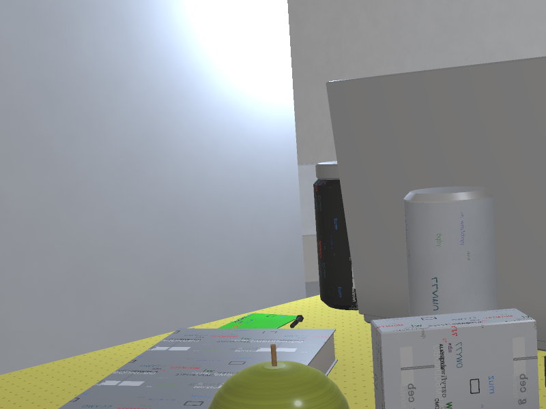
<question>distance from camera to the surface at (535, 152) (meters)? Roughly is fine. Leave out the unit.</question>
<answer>0.58</answer>
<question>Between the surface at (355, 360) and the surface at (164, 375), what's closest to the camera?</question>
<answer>surface at (164, 375)</answer>
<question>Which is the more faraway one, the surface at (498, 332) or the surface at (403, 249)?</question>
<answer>surface at (403, 249)</answer>
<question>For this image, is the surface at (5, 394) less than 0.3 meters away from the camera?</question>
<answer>no</answer>
